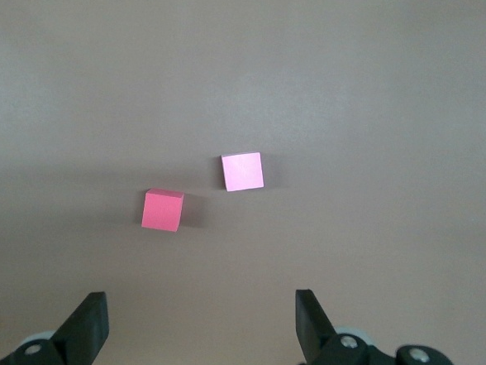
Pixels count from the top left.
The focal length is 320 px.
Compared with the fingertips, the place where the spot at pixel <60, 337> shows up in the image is lower.
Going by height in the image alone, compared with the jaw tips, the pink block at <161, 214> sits higher.
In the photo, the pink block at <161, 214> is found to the left of the gripper.
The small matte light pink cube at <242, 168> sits 380 millimetres from the gripper's fingertips.
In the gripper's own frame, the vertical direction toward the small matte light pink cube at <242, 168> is up.
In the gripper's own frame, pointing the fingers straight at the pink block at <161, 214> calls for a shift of 90 millimetres to the left and 45 millimetres down.
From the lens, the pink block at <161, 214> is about 540 millimetres away.
